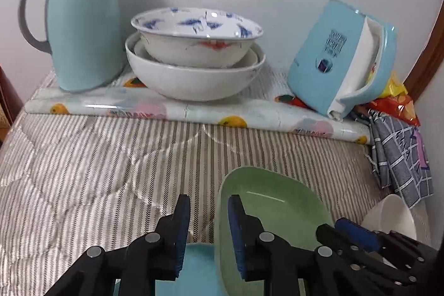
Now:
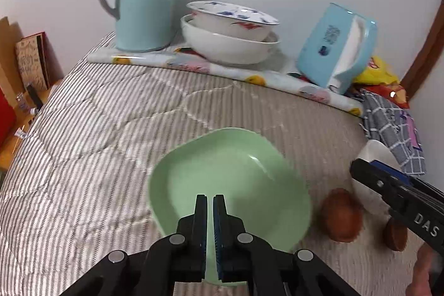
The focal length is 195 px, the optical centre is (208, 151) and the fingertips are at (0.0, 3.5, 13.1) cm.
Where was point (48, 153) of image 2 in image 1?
[1, 245]
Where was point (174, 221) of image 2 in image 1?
out of view
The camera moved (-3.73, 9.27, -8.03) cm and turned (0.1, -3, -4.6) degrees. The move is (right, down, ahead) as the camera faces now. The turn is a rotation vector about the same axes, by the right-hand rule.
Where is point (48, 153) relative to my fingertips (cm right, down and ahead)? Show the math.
Match in image 1: (1, 245)
Lens distortion: too large to triangulate
Depth ≈ 20.1 cm
Right of the camera ≈ -22.2 cm
Down from the camera ≈ 0.3 cm
From the fingertips = (right, down, depth) − fingertips = (-22.2, 0.3, 20.1) − (0.0, 3.5, 13.1) = (-22.2, -3.2, 7.0) cm
Would the fingertips close on that exact spot? no
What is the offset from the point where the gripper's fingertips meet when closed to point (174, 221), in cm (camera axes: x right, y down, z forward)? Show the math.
Match in image 1: out of view, so can't triangulate
Depth ≈ 17.0 cm
Right of the camera ≈ -3.2 cm
Down from the camera ≈ 6.5 cm
From the fingertips = (right, down, depth) − fingertips = (-3.2, 6.5, 17.0) − (0.0, 3.5, 13.1) = (-3.2, 3.0, 3.9) cm
Would the fingertips close on that exact spot? no
